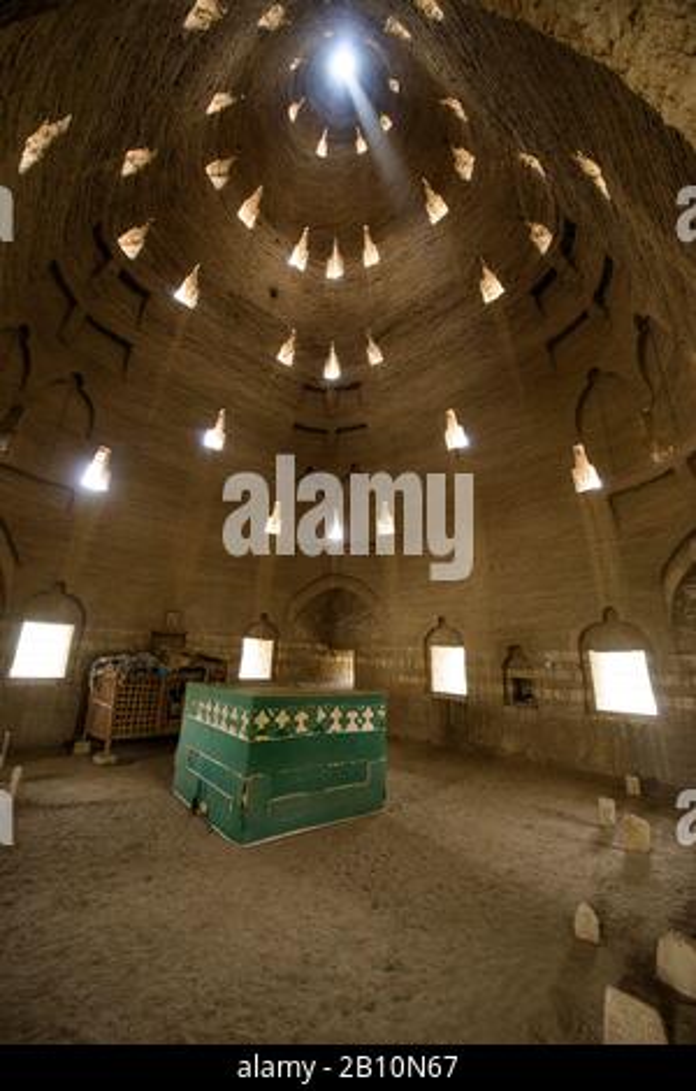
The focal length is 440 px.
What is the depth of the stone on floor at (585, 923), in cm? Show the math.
Edges: (586, 901), (586, 943)
Physical span: about 30.5 cm
Span in pixels = 943 - 901 = 42 px
Depth = focal length * physical span / span in pixels = 440 * 30.5 / 42 = 319.5 cm
